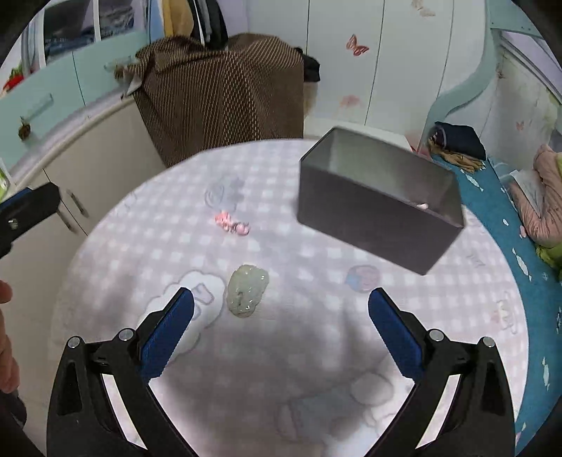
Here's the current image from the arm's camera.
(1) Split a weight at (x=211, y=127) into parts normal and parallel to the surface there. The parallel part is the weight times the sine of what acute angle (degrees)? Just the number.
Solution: 84
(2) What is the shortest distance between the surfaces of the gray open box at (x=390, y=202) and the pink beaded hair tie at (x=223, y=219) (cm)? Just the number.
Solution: 4.8
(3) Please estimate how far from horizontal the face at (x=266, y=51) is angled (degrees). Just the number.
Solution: 53
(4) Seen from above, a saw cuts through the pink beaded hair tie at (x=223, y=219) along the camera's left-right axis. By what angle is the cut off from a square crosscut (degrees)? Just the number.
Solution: 54
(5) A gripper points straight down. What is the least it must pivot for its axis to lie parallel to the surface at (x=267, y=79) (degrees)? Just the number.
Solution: 1
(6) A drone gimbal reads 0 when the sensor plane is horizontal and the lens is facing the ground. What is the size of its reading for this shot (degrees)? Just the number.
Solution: 41
